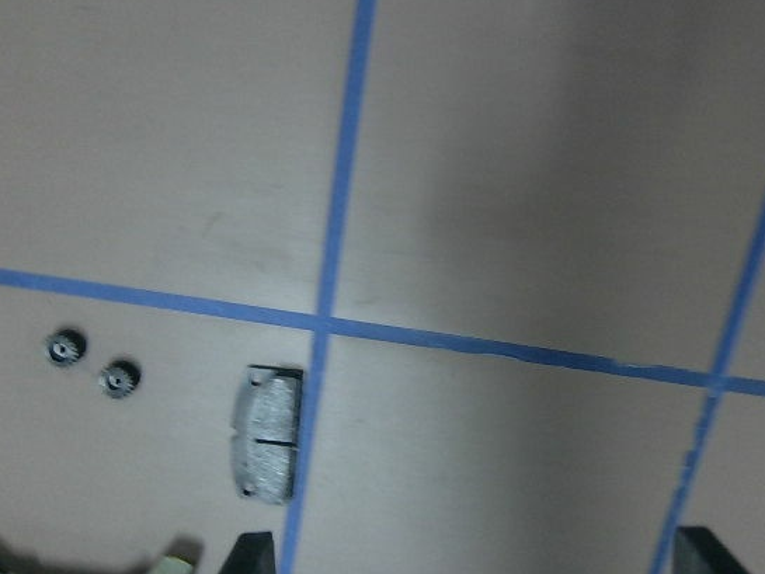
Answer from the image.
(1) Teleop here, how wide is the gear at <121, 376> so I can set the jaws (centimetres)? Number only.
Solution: 2.4
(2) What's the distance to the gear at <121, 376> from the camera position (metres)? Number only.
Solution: 0.397
